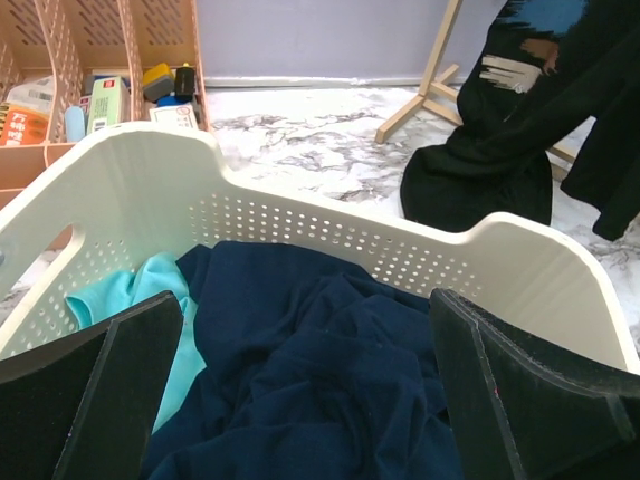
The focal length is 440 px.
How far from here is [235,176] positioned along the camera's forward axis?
1.103ft

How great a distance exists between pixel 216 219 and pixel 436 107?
1.550 ft

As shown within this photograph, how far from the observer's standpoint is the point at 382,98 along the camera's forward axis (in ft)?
2.370

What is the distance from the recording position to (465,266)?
0.340 meters

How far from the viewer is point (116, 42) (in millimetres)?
618

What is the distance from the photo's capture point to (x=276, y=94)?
27.22 inches

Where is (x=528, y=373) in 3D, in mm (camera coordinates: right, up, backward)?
(38, -24, -79)

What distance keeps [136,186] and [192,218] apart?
1.97 inches

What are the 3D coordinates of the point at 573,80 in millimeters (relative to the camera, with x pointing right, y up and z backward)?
(250, 157, -426)

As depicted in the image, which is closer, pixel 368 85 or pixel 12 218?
pixel 12 218

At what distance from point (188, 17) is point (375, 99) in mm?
306

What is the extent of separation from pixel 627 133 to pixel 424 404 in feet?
1.108

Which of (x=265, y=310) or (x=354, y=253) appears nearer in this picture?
(x=265, y=310)

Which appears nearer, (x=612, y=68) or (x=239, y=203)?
(x=239, y=203)

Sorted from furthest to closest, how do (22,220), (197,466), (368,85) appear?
(368,85) > (22,220) > (197,466)

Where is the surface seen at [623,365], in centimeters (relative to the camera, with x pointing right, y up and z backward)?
(17.3, -7.2, -24.4)

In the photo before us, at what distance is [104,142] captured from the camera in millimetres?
300

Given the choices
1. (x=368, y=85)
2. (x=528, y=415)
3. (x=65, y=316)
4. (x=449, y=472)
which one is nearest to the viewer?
(x=528, y=415)

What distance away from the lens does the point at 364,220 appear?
334 mm

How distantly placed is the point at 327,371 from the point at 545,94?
377 mm

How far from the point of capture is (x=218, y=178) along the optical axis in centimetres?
33.3

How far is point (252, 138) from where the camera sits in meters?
0.617

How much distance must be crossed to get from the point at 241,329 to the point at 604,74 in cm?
39.4
